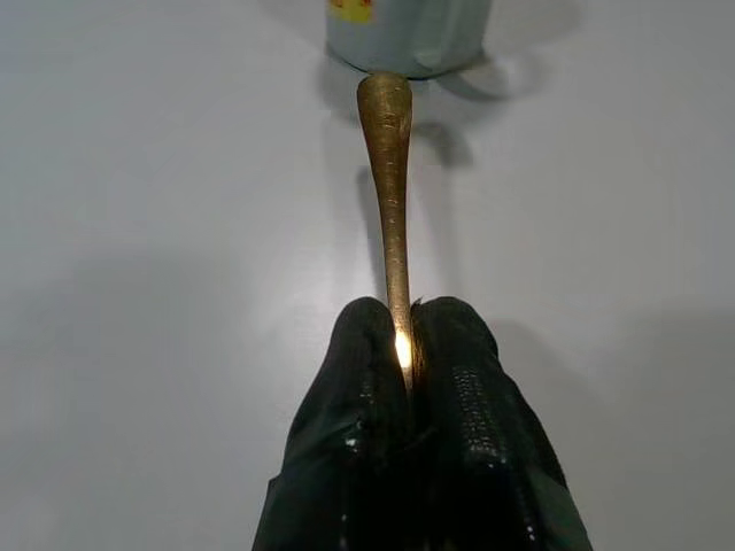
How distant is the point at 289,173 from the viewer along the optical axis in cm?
17.4

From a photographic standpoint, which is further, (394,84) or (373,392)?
(394,84)

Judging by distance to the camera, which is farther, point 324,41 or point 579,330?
point 324,41

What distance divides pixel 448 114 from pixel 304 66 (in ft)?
0.23

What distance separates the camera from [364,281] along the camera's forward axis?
15.0 cm

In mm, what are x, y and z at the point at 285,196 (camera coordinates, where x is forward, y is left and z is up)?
(167, 30, 27)

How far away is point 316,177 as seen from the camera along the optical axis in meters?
0.17

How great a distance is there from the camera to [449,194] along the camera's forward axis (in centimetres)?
17.2

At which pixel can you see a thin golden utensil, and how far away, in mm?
(389, 194), 122 mm

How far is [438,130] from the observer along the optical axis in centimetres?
19.0

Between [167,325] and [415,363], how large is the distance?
8.5 centimetres

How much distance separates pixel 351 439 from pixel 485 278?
10.2cm

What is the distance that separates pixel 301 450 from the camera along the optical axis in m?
0.06

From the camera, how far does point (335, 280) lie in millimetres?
149

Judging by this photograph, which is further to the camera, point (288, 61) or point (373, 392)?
point (288, 61)

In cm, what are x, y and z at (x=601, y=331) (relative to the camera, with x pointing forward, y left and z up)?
(14.1, -7.1, -1.8)

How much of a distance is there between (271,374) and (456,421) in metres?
0.08

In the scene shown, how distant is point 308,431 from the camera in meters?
0.07
